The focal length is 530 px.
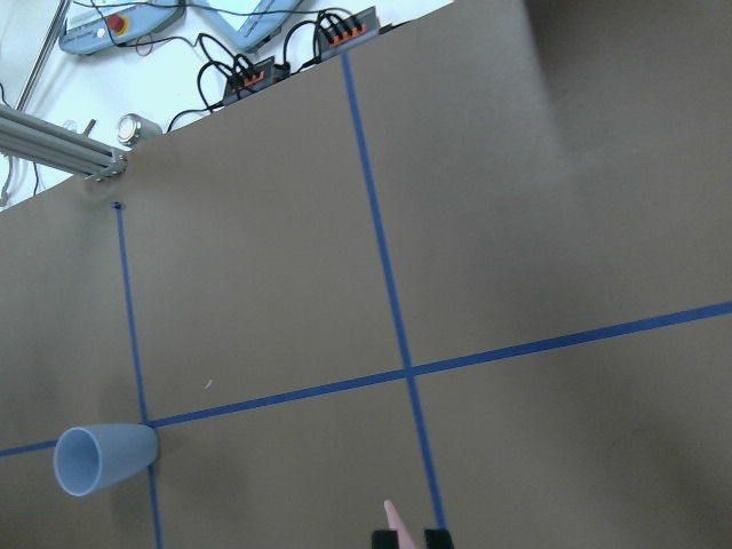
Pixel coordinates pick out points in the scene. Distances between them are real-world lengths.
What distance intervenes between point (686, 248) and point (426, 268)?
0.817ft

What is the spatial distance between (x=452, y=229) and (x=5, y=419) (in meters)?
0.780

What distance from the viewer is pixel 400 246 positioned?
597 millimetres

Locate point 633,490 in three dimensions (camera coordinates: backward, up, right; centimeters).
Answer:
(-48.0, -19.8, 24.2)

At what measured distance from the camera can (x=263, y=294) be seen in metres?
0.667

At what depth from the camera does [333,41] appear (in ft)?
2.387

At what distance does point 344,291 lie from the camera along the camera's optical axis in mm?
621

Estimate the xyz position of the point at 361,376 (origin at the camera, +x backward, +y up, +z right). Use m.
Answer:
(-0.600, -0.118, -0.006)

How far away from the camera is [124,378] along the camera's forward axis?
750 mm

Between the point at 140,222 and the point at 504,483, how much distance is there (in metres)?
0.597

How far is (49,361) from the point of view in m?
0.817

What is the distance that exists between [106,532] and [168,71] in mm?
734

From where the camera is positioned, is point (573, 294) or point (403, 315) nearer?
point (573, 294)

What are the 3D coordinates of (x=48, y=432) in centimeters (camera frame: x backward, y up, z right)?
(-80.2, -24.4, -48.5)

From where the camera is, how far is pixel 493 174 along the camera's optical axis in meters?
0.563

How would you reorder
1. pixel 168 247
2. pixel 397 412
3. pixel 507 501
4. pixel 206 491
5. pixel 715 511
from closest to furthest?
1. pixel 715 511
2. pixel 507 501
3. pixel 397 412
4. pixel 206 491
5. pixel 168 247

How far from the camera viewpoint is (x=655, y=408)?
480 millimetres

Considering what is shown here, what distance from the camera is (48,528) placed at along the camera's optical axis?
30.80 inches

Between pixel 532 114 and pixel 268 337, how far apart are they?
39.9 centimetres

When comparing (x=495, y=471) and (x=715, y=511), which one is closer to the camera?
(x=715, y=511)

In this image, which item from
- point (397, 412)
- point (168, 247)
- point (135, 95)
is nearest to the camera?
point (397, 412)

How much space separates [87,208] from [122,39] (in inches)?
13.11

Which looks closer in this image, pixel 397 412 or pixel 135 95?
pixel 397 412
